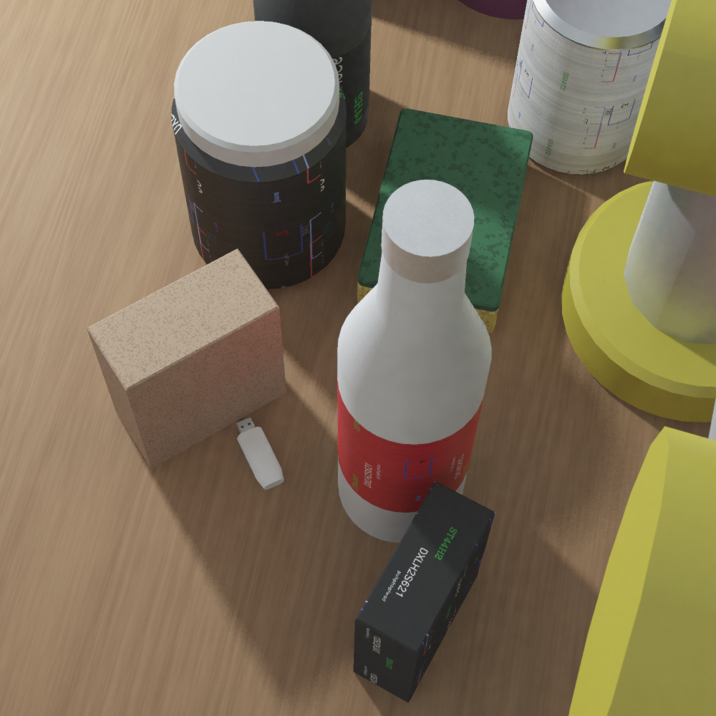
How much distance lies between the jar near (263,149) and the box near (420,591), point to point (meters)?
Looks like 0.203 m.
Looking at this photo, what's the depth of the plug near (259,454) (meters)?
The camera is 0.644 m from the plug near (259,454).
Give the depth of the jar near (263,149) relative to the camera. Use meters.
Its depth is about 0.588 m.
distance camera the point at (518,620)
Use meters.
Estimated at 0.615 m.
